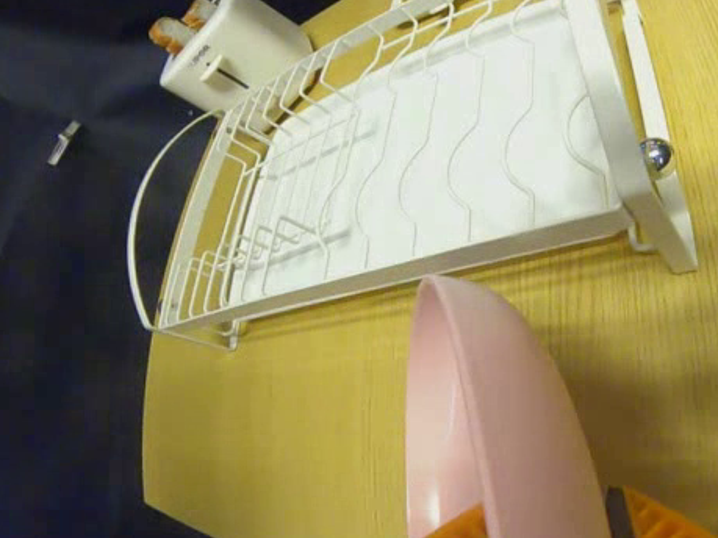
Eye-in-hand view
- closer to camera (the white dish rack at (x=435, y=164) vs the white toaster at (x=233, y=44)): the white dish rack
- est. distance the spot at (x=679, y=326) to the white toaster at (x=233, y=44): 19.7 inches
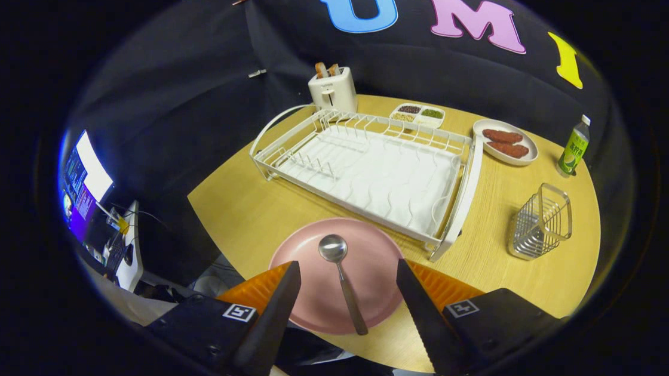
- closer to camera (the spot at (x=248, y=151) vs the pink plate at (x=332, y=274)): the pink plate at (x=332, y=274)
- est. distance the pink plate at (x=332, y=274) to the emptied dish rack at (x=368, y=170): 9.2 inches
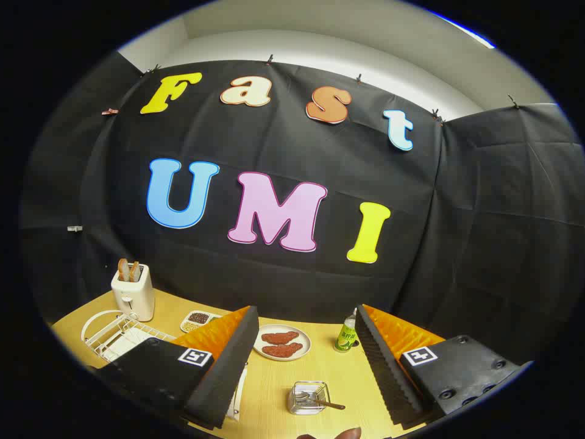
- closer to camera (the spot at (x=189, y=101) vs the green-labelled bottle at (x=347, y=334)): the green-labelled bottle at (x=347, y=334)
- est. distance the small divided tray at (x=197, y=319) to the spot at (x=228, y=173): 24.0 inches
